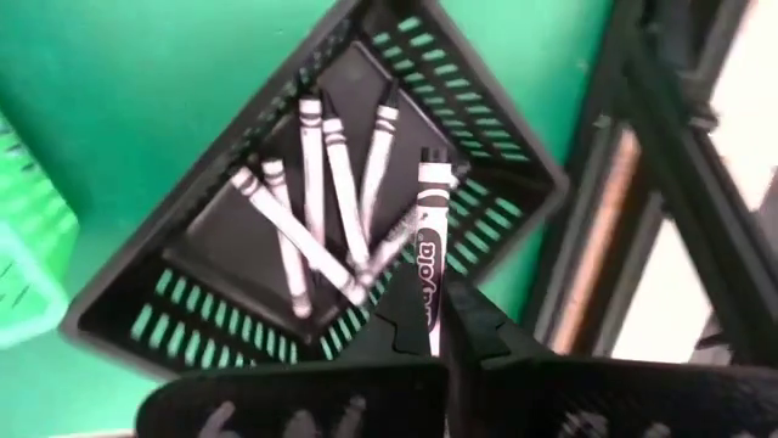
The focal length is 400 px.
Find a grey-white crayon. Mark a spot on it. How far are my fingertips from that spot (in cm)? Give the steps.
Where the fingertips would meet: pixel (429, 287), depth: about 10.9 cm
Grey-white crayon: pixel (244, 180), depth: about 16.0 cm
Forward = object depth - fingertip depth = 16.0 - 10.9 = 5.1 cm
Right of the fingertips: about -7.0 cm
Down from the fingertips: about -3.5 cm
Total distance = sqrt(forward^2 + right^2 + down^2) = sqrt(5.1^2 + (-7.0)^2 + (-3.5)^2) = 9.3 cm
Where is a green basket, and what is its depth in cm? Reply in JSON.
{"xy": [39, 223], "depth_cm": 12.4}
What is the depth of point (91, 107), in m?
0.148
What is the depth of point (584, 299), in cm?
25.7
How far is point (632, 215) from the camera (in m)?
0.242
